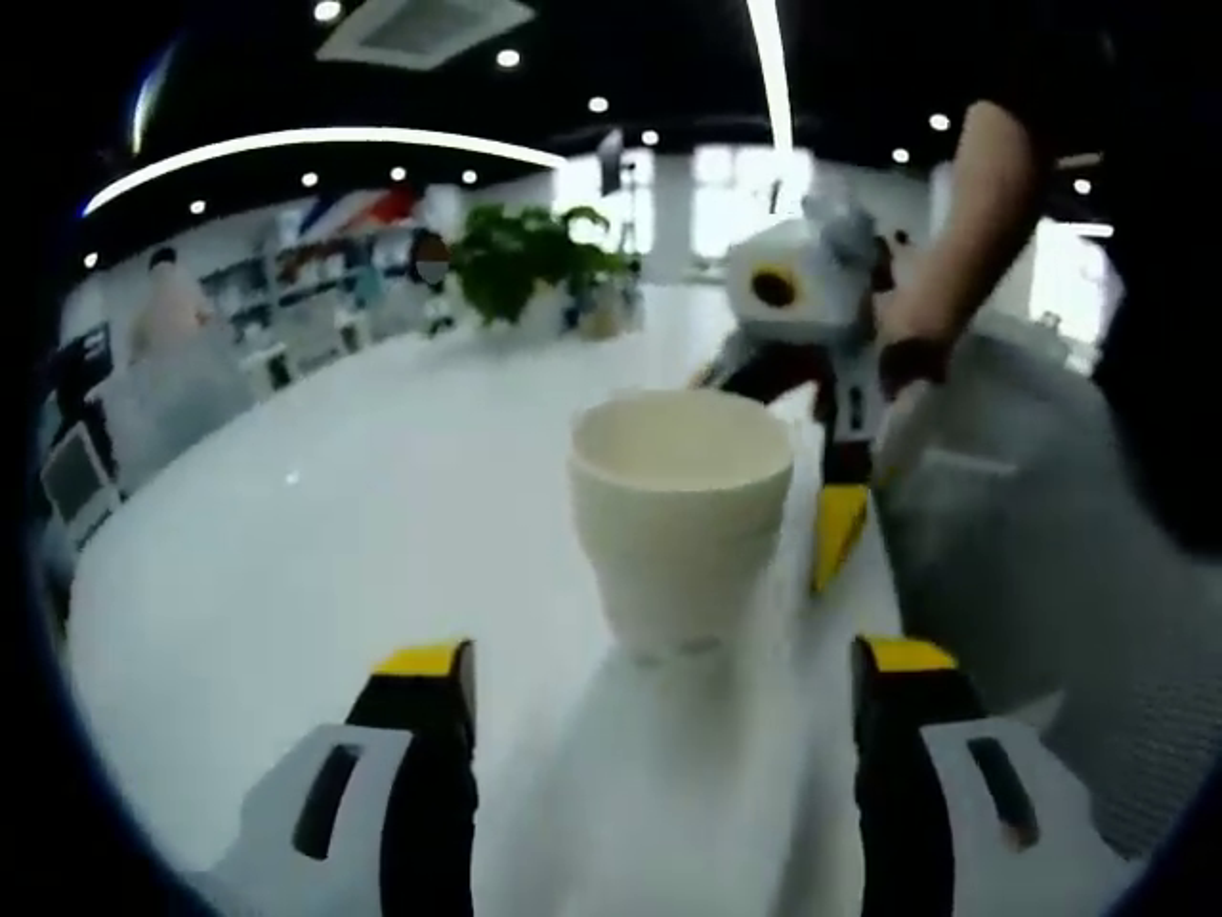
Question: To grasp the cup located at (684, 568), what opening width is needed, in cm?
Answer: 6.2 centimetres

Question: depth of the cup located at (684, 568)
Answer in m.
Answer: 0.114 metres

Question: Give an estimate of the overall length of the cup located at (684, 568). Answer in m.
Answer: 0.097 metres

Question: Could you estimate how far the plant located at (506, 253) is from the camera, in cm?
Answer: 59.8 centimetres

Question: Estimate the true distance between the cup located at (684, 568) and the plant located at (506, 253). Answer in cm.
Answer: 68.3 centimetres

